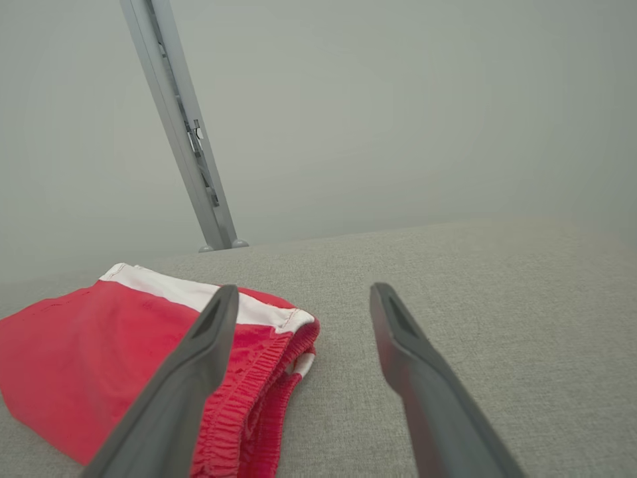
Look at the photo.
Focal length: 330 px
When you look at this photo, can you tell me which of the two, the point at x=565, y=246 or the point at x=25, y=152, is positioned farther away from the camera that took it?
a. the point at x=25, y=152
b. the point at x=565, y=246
a. the point at x=25, y=152
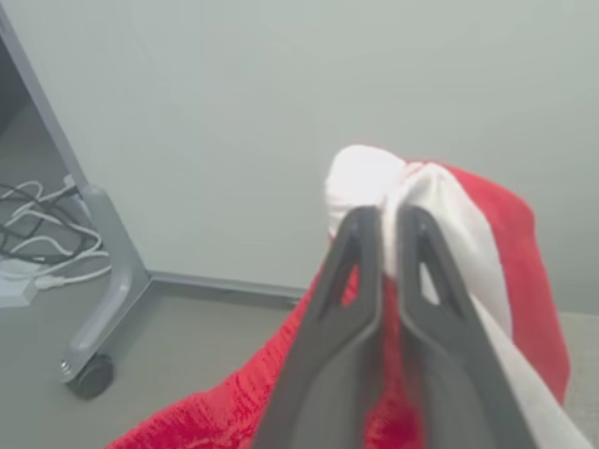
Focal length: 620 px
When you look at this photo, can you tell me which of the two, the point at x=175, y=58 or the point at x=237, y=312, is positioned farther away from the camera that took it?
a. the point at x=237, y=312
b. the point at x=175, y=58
a. the point at x=237, y=312
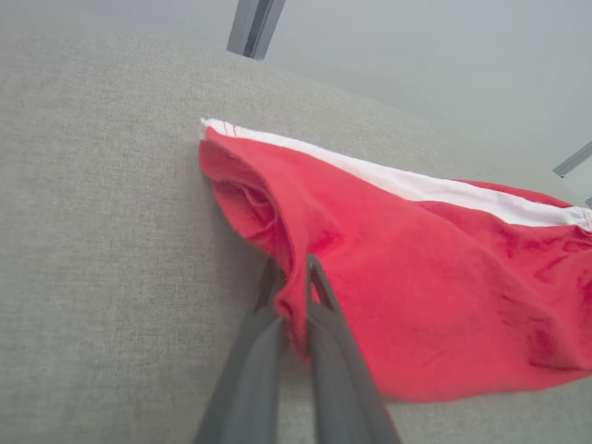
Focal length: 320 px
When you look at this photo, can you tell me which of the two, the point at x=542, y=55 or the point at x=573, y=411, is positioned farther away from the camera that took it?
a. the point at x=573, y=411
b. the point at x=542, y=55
b. the point at x=542, y=55
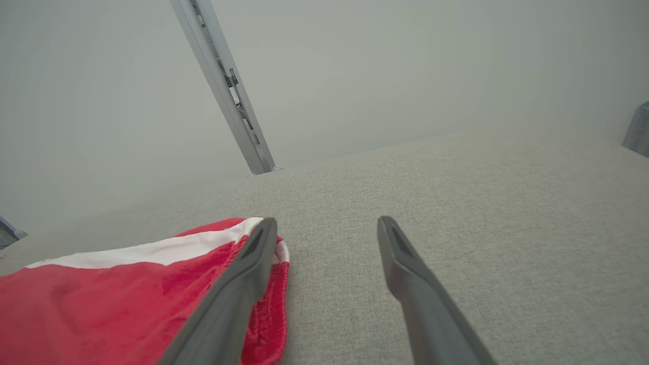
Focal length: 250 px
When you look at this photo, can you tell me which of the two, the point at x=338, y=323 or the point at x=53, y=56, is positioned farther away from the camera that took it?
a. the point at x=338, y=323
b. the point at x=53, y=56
b. the point at x=53, y=56
